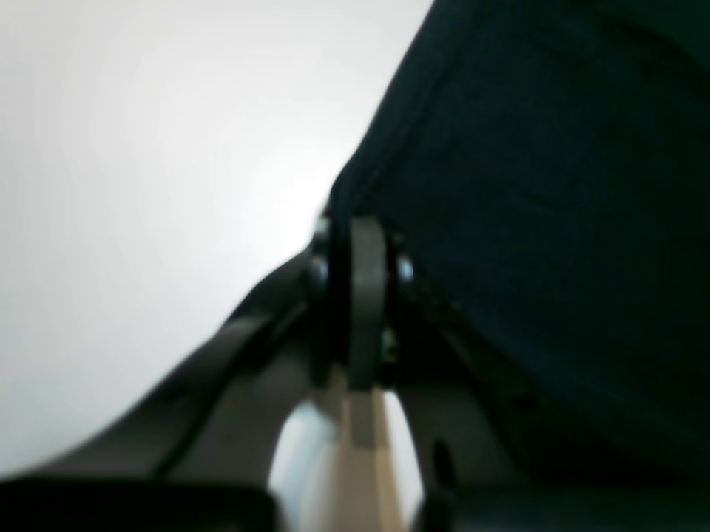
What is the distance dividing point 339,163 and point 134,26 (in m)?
0.081

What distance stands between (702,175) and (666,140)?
0.87 inches

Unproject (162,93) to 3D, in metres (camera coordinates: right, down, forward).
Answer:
(-0.061, -0.054, 0.126)

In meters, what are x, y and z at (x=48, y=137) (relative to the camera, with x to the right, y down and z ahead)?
(-0.089, -0.038, 0.115)

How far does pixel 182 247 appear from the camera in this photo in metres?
0.115

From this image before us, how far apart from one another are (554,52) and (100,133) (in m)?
0.173

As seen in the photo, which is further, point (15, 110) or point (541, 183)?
point (541, 183)

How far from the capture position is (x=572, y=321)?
156 millimetres

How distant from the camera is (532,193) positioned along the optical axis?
15.8 centimetres

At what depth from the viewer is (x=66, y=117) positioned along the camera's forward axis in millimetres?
118

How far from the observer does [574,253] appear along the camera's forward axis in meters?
0.159

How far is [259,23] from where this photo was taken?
0.140 m

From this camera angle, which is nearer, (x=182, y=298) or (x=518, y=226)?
(x=182, y=298)

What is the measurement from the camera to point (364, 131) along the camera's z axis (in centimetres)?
14.0

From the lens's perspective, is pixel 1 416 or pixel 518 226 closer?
pixel 1 416

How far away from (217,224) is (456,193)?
0.086 m

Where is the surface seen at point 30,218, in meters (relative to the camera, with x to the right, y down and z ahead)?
(-0.089, -0.013, 0.109)

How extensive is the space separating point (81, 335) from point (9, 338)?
0.017 metres

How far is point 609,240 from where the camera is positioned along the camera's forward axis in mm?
163

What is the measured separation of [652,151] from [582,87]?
0.134ft

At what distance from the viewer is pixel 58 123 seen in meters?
0.117
